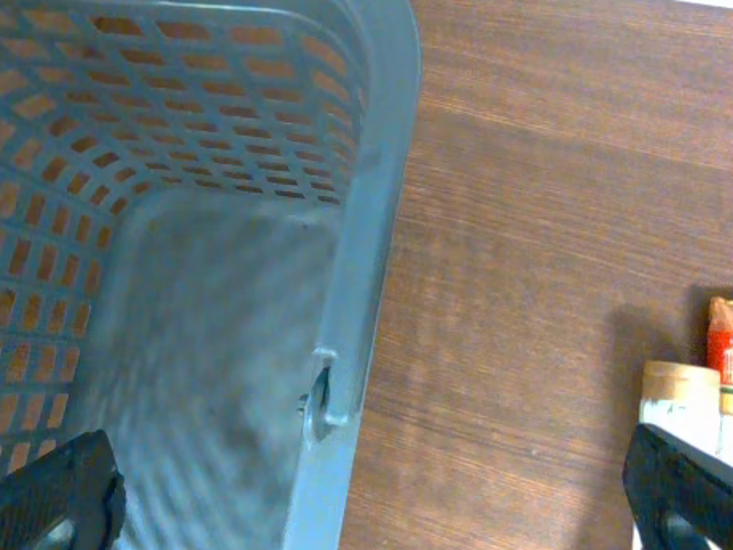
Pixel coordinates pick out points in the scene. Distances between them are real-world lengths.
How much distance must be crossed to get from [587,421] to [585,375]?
0.116ft

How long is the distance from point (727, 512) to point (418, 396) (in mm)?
358

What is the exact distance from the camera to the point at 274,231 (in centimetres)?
42.2

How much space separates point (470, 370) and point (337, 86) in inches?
10.20

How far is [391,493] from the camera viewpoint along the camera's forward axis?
407mm

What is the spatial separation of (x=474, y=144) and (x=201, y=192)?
23.8 centimetres

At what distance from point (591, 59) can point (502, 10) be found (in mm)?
95

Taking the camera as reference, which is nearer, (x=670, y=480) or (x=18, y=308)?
(x=670, y=480)

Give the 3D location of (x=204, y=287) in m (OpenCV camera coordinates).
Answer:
(-0.131, 0.010, 0.421)

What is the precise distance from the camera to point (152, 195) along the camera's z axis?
1.432 feet

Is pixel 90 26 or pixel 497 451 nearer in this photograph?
pixel 90 26

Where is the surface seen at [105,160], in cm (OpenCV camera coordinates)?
(-19.8, -8.7, 39.4)

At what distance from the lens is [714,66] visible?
0.435 meters

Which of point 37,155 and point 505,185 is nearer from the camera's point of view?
point 37,155

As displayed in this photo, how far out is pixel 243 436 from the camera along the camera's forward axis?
0.393 meters

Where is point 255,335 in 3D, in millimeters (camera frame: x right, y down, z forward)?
(-87, 47, 407)

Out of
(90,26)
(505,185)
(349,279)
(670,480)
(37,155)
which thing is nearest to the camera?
(670,480)

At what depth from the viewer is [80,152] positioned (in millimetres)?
371

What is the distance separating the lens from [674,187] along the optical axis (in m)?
0.421

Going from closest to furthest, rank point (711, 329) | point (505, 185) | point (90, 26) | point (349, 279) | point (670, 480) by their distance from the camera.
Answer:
1. point (670, 480)
2. point (349, 279)
3. point (90, 26)
4. point (711, 329)
5. point (505, 185)

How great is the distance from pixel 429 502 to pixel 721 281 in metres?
0.289

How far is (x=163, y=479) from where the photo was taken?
39.6 cm

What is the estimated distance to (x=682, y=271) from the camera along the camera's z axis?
0.407 metres
